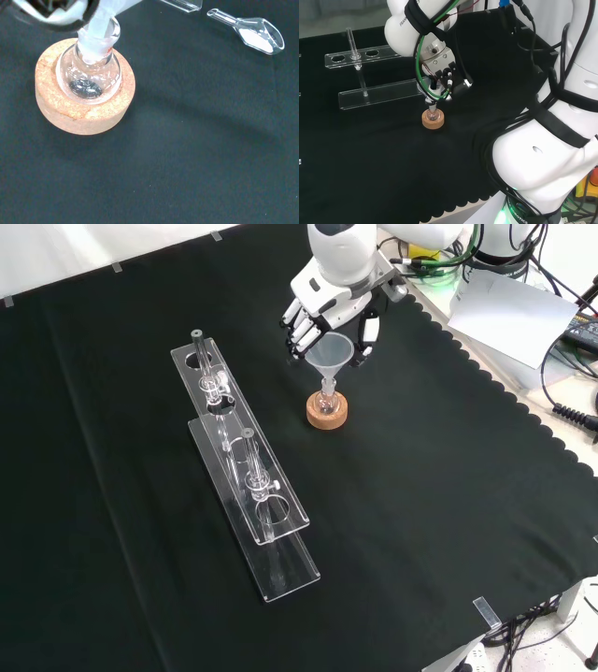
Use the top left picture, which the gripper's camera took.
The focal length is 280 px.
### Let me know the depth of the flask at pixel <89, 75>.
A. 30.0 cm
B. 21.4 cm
B

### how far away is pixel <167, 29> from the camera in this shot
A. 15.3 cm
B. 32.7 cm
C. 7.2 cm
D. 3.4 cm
B

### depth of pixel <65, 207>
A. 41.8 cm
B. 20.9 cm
B

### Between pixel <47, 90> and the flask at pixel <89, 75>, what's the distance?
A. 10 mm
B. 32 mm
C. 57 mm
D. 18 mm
B

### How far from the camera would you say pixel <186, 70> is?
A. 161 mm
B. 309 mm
B

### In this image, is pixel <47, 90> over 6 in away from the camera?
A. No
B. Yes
B

